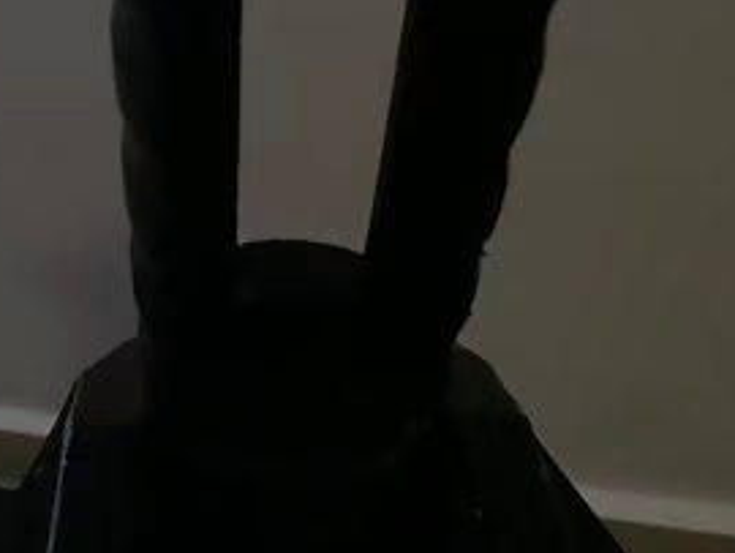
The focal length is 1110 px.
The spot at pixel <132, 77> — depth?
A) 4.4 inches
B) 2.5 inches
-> B
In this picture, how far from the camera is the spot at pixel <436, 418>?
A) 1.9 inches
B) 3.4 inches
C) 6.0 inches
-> B
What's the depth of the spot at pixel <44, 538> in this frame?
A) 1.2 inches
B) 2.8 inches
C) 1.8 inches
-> B
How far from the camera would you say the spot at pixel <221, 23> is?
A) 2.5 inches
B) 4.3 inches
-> A
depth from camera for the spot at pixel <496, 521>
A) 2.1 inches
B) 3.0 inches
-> B
